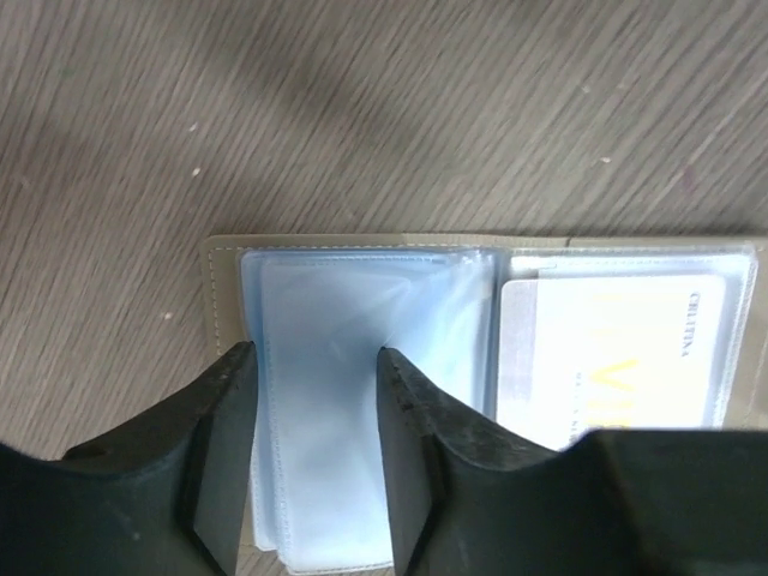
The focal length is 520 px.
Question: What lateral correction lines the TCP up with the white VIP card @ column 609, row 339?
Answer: right 8.1 cm

